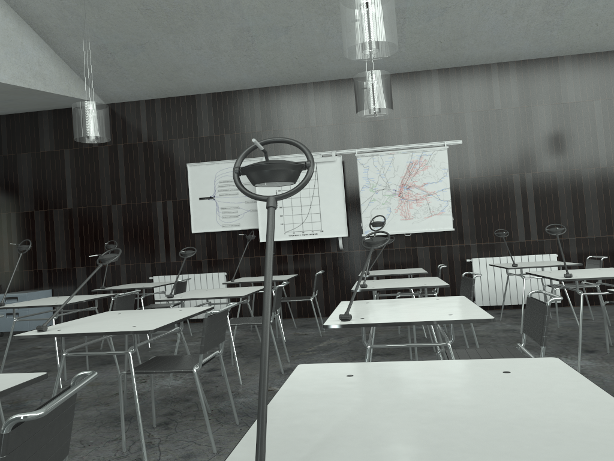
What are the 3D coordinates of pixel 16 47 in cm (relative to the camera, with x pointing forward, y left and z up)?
(597, 326, 206)

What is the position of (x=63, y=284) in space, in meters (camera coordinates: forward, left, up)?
(7.82, 3.59, -0.79)

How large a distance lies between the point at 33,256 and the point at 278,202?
3827mm

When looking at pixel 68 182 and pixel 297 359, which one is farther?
pixel 68 182

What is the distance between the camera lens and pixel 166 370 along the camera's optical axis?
269 cm

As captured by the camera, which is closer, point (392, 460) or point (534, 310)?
point (392, 460)

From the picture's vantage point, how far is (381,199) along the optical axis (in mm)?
7080

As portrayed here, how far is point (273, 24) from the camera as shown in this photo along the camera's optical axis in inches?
249

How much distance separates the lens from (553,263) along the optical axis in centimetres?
554

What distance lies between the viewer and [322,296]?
7277 mm

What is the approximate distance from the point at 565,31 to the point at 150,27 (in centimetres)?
504

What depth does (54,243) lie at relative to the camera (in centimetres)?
785

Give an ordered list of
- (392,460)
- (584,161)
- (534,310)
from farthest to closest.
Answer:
1. (584,161)
2. (534,310)
3. (392,460)

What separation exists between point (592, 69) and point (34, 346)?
25.5 feet

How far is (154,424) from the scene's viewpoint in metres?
3.08

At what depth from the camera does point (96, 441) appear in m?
2.91

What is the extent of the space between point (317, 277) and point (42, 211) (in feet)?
15.0

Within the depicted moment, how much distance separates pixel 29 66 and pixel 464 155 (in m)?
5.46

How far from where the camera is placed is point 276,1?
597 centimetres

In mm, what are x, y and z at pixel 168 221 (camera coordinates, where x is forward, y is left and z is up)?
(7605, 1977, 133)

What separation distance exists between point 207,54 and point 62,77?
1.88 meters

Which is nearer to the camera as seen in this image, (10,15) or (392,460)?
(392,460)

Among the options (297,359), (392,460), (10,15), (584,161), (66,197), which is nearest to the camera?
(392,460)
